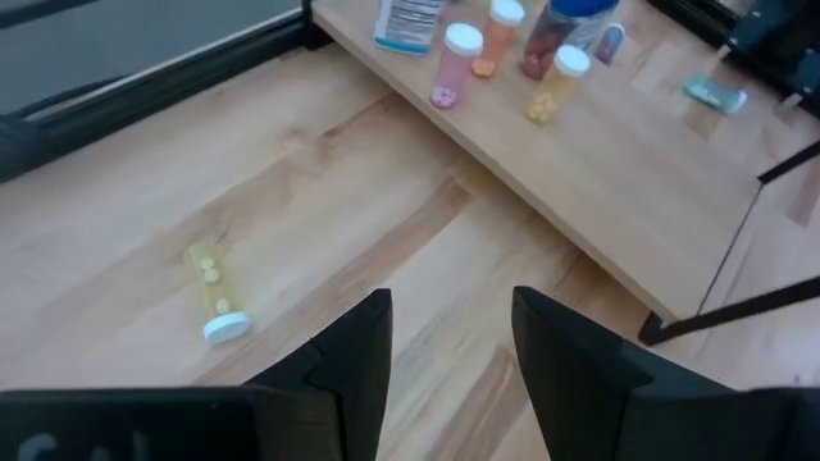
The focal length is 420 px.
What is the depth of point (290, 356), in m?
0.069
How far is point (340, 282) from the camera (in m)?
0.297
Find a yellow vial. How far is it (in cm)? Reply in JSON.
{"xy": [570, 63], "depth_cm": 30.0}
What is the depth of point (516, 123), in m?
0.348
